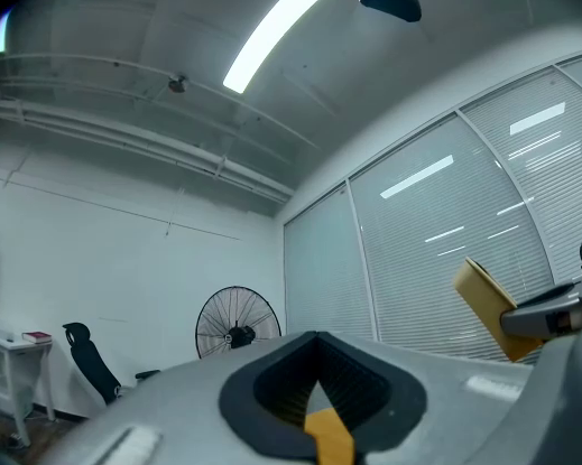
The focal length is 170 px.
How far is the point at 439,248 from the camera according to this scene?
28.61 inches

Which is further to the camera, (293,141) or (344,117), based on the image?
(293,141)

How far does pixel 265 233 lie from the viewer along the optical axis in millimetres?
2229

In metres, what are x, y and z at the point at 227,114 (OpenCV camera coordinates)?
(-0.829, -1.480, 1.899)

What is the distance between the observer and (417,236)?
0.846 m

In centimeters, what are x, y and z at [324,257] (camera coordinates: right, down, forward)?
(29.4, 21.6, 144.7)

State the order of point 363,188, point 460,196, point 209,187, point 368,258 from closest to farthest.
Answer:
point 460,196 < point 368,258 < point 363,188 < point 209,187

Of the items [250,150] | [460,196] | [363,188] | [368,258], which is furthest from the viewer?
[250,150]

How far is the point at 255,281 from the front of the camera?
1856mm

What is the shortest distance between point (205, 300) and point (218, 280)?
0.239 meters

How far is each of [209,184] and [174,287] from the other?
131.0 cm

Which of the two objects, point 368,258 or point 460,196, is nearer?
point 460,196

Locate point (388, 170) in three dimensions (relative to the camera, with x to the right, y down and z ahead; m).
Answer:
(0.721, -0.483, 1.120)

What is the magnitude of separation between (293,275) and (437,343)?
1.400m

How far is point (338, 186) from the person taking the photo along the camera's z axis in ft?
4.982

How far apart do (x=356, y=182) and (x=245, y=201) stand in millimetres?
1507

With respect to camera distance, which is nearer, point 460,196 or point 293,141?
point 460,196

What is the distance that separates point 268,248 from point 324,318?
1161mm

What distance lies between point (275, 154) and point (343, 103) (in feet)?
3.501

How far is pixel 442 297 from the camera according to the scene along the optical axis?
2.110 feet

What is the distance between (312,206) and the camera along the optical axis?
177.9 centimetres

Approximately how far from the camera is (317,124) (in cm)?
202.3

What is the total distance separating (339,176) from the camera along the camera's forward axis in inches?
60.32
